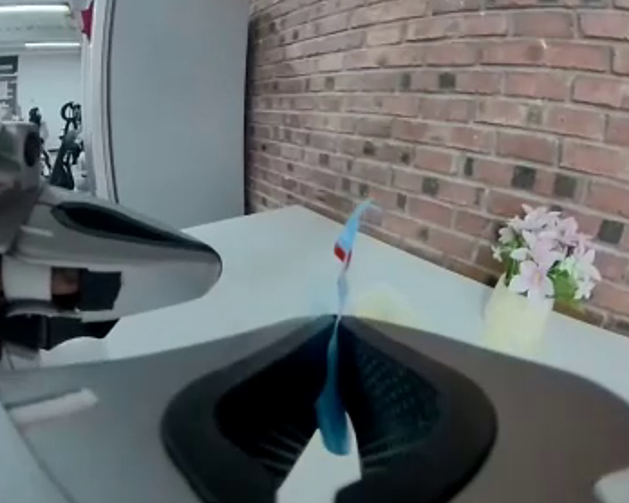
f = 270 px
Question: Depth to the flower pot @ (534, 272), please.
Answer: Looks like 11.8 inches.

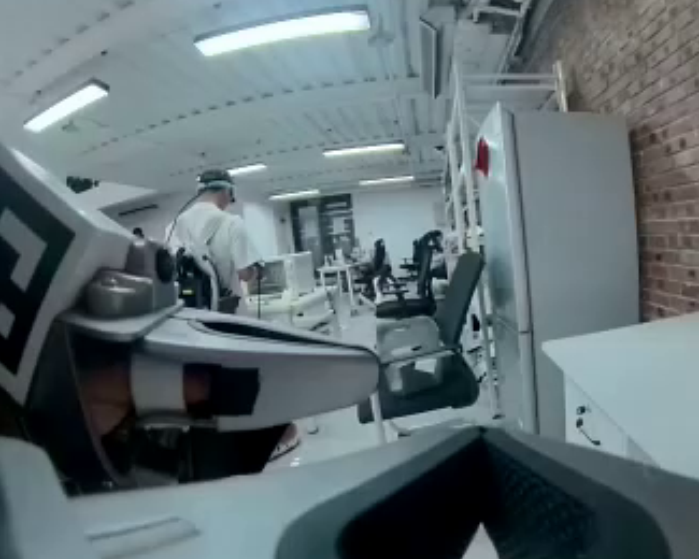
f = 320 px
Question: Depth to point (414, 192), please.
Answer: Looks like 161.3 inches.

